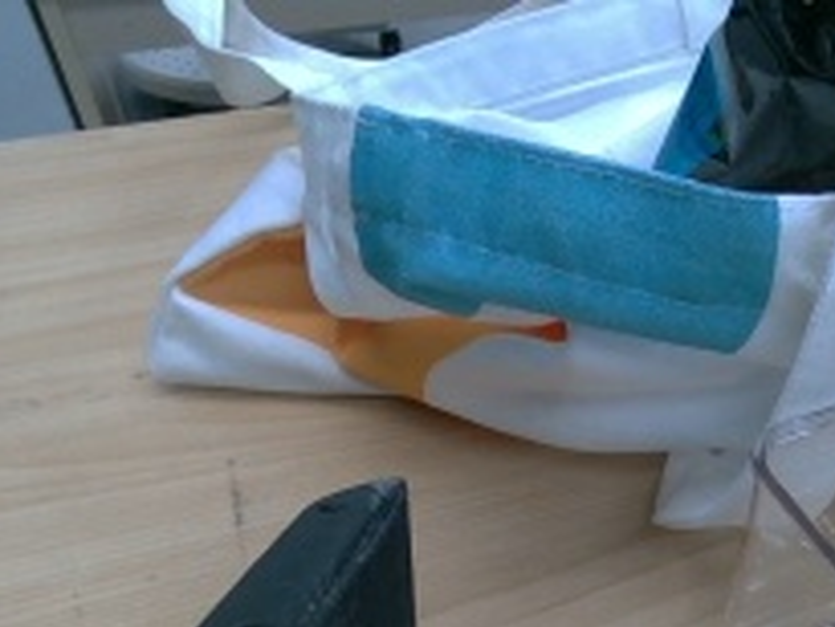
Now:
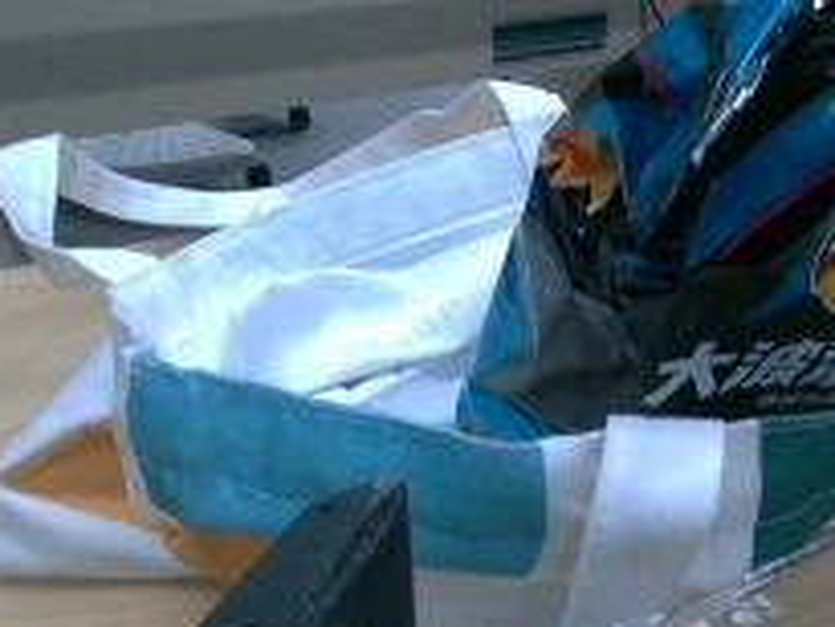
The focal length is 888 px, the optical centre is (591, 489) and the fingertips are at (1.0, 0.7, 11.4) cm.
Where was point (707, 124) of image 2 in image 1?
out of view
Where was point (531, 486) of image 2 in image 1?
[764, 243]
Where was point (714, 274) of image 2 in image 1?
out of view
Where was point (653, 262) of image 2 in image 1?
out of view
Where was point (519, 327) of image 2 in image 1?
[711, 139]
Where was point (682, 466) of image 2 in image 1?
out of view
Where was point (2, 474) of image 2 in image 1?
[179, 279]
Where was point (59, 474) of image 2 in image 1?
[232, 283]
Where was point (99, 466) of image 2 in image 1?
[268, 280]
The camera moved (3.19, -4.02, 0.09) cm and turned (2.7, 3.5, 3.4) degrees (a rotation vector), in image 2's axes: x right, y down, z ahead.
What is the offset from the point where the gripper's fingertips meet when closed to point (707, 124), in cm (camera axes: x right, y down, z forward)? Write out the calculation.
In image 1: out of view, so can't triangulate
Depth ≈ 16.6 cm
Right of the camera = (x − centre x) × depth / focal length = (707 − 591) × 16.6 / 888 = 2.2 cm
Down from the camera = (y − centre y) × depth / focal length = (124 − 489) × 16.6 / 888 = -6.8 cm
Offset = (right, down, depth) − fingertips = (2.2, -6.8, 16.6) − (1.0, 0.7, 11.4) = (1.2, -7.5, 5.2) cm
Between the fingers? no
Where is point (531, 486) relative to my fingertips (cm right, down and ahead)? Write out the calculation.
In image 1: (764, 243)
Lens distortion: small
With the camera's turn undone = (764, 243) rotated by (-2.7, -3.5, -3.4) degrees = (693, 282)
Parallax in y = 282 − 486 = -204 px
Pixels from centre = 282 − 489 = -207 px
Depth = (focal length × move down − pixels from centre × move ahead) / parallax = (888 × (-4.02) − (-207) × 0.09) / (-204) = (-3569.76 − (-18.63)) / (-204) = -3551.13 / (-204) = 17.4 cm
Right of the camera = (x − centre x) × depth / focal length = (531 − 591) × 17.4 / 888 = -1.2 cm
Down from the camera = (y − centre y) × depth / focal length = (486 − 489) × 17.4 / 888 = -0.1 cm
Offset = (right, down, depth) − fingertips = (-1.2, -0.1, 17.4) − (1.0, 0.7, 11.4) = (-2.2, -0.8, 6.0) cm
Between the fingers? no
